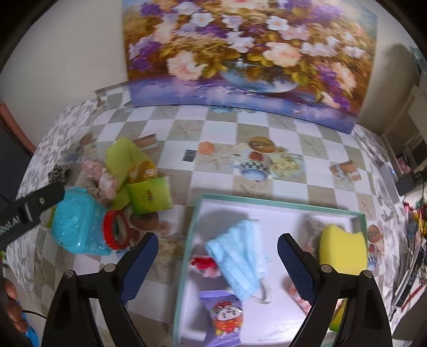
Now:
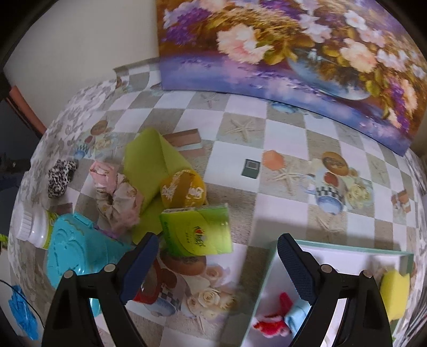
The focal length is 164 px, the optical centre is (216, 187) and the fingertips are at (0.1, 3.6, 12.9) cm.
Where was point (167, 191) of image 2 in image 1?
[133, 174]
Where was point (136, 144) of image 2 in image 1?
[114, 148]
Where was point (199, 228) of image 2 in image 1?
[149, 191]
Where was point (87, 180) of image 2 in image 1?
[79, 177]
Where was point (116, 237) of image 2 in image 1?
[101, 207]
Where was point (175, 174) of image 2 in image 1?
[138, 163]
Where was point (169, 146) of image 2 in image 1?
[136, 147]
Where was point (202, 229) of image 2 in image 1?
[151, 192]
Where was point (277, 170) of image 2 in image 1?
[209, 154]
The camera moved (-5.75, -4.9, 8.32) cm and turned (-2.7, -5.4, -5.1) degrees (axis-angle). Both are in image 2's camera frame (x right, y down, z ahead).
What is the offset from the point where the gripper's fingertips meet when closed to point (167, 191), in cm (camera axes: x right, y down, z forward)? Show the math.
Match in image 1: (133, 174)
Lens distortion: too large to triangulate
Depth ≈ 17.0 cm
Right of the camera = (x − centre x) × depth ÷ focal length = (167 − 216) × 17.0 ÷ 164 = -5.1 cm
Down from the camera = (y − centre y) × depth ÷ focal length = (191 − 187) × 17.0 ÷ 164 = 0.4 cm
From the fingertips = (right, down, depth) − fingertips = (-5.1, 0.4, 17.0) − (0.1, 3.6, 12.9) = (-5.2, -3.2, 4.1) cm
Is that point where the fingertips would close? no
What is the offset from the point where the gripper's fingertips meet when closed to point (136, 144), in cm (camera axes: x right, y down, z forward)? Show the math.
Match in image 1: (114, 148)
Lens distortion: too large to triangulate
Depth ≈ 21.8 cm
Right of the camera ≈ -11.9 cm
Down from the camera ≈ -6.5 cm
From the fingertips = (right, down, depth) − fingertips = (-11.9, -6.5, 21.8) − (0.1, 3.6, 12.9) = (-12.0, -10.1, 8.9) cm
Is that point where the fingertips would close? no
